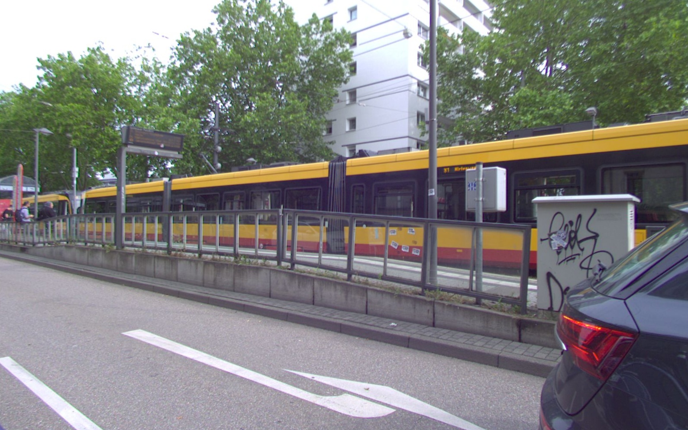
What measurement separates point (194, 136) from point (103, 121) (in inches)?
494

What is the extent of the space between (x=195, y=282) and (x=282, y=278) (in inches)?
108

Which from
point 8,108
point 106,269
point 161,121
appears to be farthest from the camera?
point 8,108

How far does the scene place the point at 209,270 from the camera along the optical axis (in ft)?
27.0

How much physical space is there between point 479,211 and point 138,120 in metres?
41.2

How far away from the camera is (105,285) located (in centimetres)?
965

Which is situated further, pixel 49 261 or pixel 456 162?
pixel 49 261

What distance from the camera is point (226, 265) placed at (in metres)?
7.84

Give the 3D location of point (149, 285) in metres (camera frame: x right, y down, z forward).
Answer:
(-4.06, 1.42, 8.89)

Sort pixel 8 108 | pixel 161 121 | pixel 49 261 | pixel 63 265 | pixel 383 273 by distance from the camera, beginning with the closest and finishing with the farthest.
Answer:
pixel 383 273 → pixel 63 265 → pixel 49 261 → pixel 161 121 → pixel 8 108

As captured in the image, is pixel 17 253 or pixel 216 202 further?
pixel 216 202

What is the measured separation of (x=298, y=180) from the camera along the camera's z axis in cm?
1513

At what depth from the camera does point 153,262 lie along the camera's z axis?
964cm

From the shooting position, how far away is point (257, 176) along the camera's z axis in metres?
16.6

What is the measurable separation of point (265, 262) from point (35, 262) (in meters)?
10.3

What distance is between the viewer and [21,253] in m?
16.4

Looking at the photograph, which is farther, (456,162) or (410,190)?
(410,190)

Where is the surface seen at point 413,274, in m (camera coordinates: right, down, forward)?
(1.02, 0.85, 6.36)

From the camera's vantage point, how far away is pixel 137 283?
358 inches

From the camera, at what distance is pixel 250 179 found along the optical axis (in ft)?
55.5

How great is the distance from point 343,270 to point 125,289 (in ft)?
17.9

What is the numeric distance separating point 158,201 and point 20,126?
4064 centimetres

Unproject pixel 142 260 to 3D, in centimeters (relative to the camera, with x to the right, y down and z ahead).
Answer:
(-469, 104, 995)
